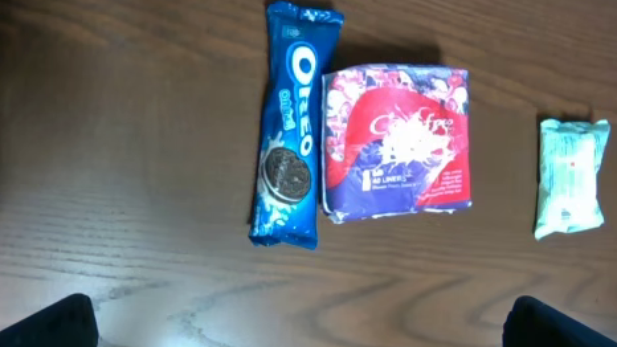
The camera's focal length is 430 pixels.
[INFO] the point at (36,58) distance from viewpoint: 11.7 inches
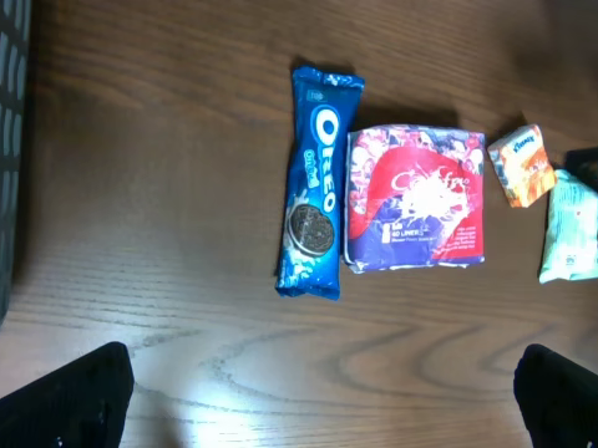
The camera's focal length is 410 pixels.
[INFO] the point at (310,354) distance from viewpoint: 15.2 inches
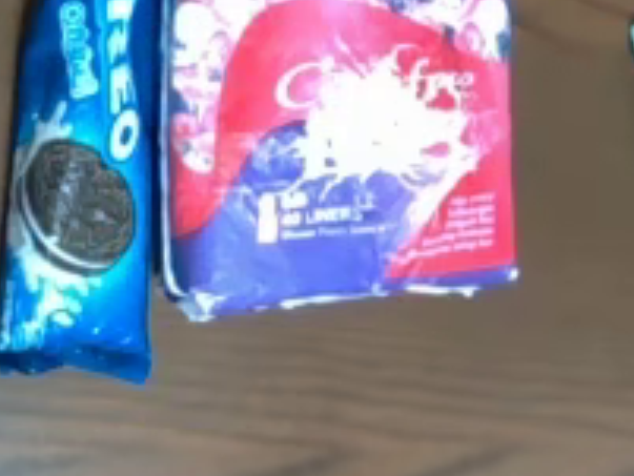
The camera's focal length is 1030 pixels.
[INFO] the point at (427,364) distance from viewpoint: 17.9 inches
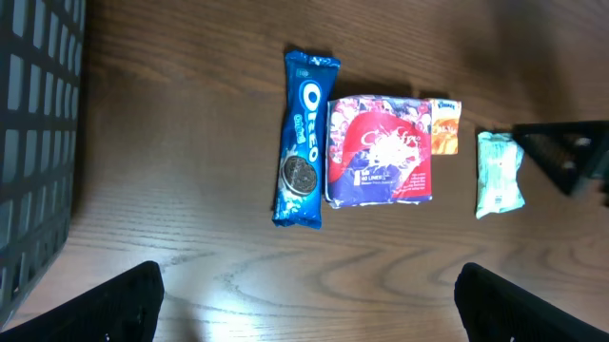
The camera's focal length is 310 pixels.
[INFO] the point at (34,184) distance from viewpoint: 7.9 inches
